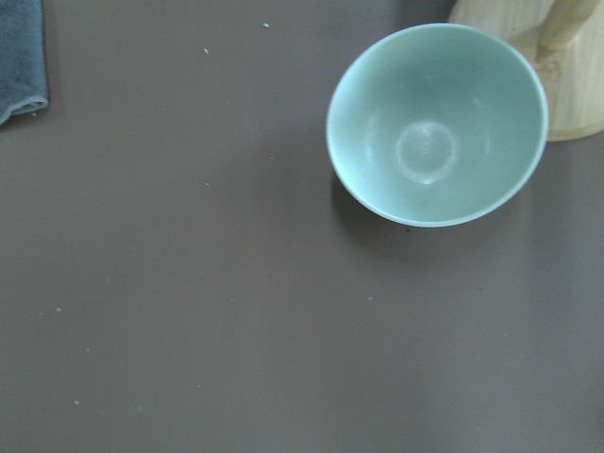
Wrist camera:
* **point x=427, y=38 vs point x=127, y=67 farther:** point x=127, y=67
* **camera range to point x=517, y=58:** 27.2 cm
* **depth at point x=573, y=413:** 29.0 cm
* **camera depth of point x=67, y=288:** 38.4 cm
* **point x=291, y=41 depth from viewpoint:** 36.5 cm
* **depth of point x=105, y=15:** 40.9 cm
